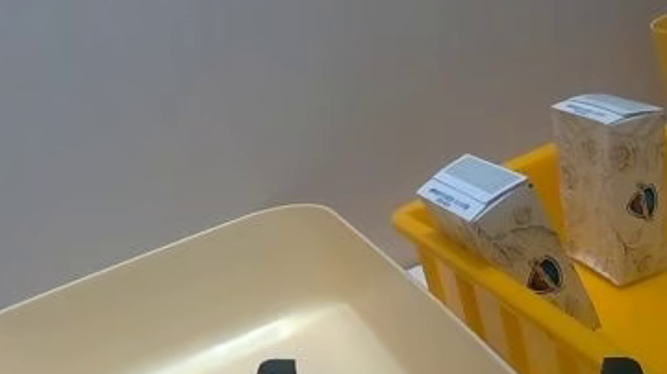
> wondering how long the white carton near <608, 136> is
Estimated 0.11 meters.
